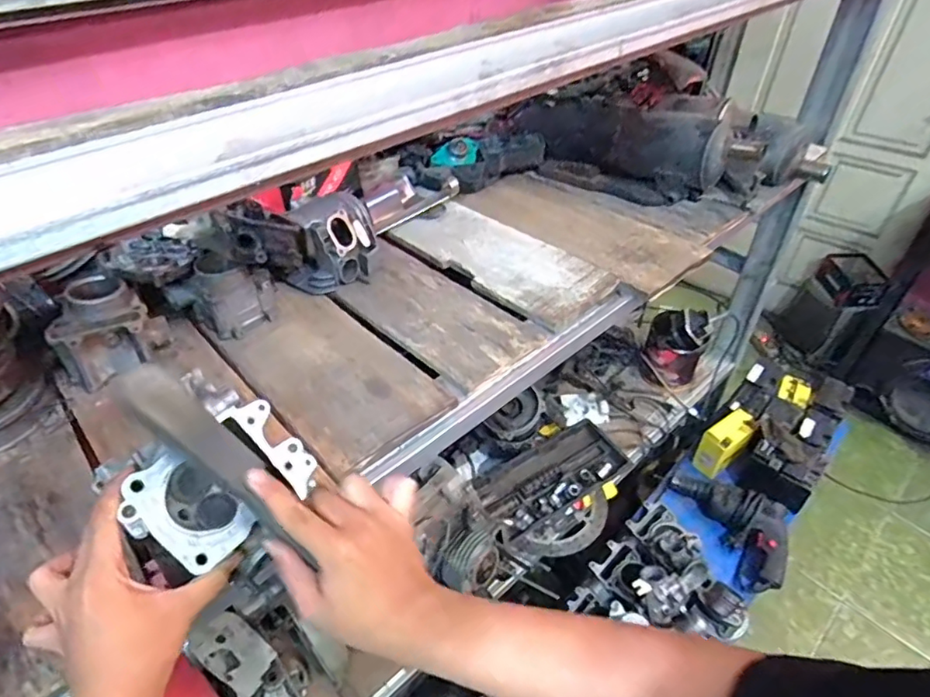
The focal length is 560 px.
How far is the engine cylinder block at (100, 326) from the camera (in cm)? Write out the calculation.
Opposite edges: (70, 377), (161, 316)
True span ≈ 13.4 cm
Span in the image = √((161 − 70)² + (377 − 316)²) = 110 px
Depth = focal length × true span / span in the image = 560 × 13.4 / 110 = 68.2 cm
